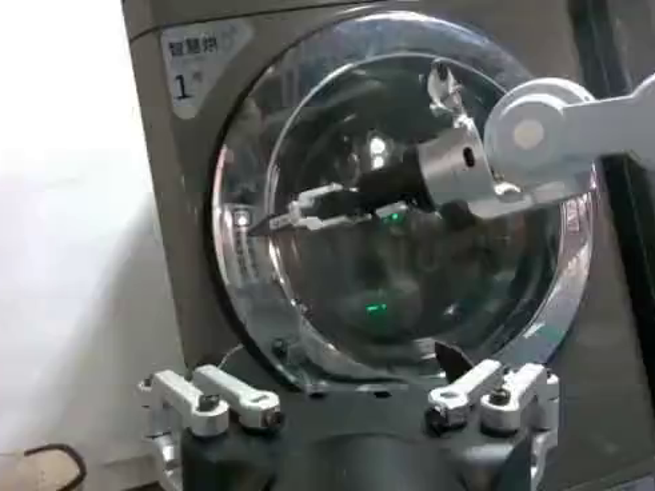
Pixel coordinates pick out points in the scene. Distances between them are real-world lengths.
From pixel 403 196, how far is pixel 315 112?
0.897 ft

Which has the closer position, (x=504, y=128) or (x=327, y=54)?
(x=504, y=128)

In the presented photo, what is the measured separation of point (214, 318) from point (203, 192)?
18.3cm

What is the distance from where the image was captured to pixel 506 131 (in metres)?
0.378

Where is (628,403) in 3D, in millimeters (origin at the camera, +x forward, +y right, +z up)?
(711, 485, -254)

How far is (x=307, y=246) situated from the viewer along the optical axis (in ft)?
2.175

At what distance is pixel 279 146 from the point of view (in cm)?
62.8

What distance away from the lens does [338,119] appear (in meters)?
0.666

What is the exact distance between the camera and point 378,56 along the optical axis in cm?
64.4

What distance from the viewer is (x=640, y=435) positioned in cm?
70.8

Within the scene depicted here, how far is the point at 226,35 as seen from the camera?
654mm

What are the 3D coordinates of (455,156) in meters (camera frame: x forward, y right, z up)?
(0.396, 0.115, 0.079)

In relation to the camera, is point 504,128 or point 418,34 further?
point 418,34

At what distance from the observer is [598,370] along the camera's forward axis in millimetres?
707

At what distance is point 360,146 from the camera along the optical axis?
0.674 meters

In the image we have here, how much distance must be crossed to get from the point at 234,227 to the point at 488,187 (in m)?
0.355

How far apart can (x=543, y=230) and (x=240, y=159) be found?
48.1 centimetres

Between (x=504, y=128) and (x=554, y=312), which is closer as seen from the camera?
(x=504, y=128)

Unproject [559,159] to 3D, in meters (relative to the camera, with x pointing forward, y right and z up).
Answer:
(0.360, 0.189, 0.070)

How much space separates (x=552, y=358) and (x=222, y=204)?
0.559 metres

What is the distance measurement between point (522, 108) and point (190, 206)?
0.455m
